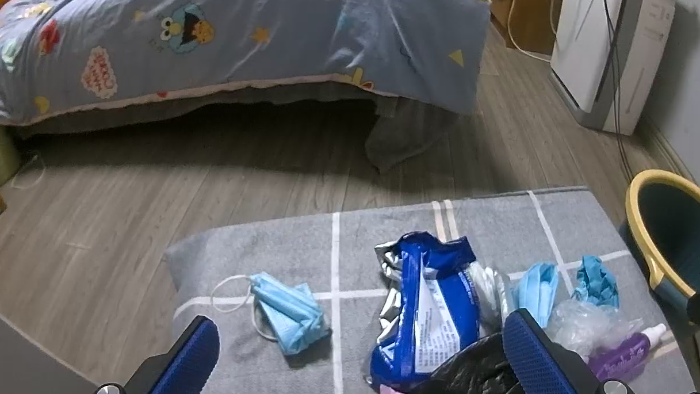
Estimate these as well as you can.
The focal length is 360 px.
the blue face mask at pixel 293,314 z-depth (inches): 11.5
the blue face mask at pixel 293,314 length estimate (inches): 2.7
